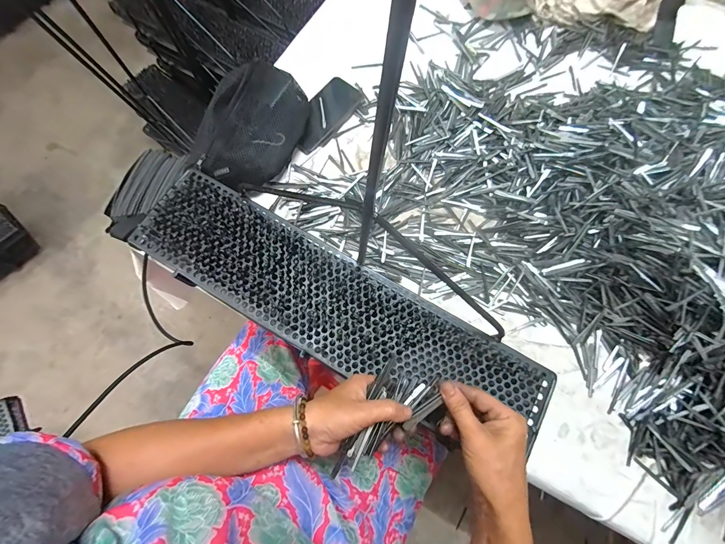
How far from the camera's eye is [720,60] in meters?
0.646

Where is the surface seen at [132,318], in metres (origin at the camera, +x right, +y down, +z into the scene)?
(-0.798, 0.163, 1.065)

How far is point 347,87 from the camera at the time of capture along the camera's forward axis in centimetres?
61.8

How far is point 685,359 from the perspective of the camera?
452 mm

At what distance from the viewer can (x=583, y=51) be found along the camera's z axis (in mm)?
652

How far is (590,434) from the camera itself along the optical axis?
45.3 cm

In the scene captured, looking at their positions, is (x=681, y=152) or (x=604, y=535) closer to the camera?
(x=681, y=152)

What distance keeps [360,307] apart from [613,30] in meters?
0.811

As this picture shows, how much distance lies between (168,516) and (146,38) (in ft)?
4.414

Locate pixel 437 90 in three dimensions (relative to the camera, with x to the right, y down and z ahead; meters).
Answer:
(0.153, -0.369, 0.620)

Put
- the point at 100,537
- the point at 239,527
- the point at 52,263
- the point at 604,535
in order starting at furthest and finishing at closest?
the point at 52,263, the point at 604,535, the point at 239,527, the point at 100,537

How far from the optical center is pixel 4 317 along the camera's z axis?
3.461ft

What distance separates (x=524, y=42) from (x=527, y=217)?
438mm

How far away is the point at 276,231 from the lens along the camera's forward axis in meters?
0.448

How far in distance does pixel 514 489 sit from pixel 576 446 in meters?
0.253

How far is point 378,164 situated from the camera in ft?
0.736

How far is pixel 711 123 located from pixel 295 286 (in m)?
0.699

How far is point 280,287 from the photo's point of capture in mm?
429

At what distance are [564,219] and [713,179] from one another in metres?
0.190

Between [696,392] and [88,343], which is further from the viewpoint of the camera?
[88,343]

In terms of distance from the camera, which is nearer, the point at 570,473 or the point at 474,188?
the point at 570,473

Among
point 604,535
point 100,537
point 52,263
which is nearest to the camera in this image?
point 100,537

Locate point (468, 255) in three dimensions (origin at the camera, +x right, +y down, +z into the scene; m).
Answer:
(0.178, -0.028, 0.515)
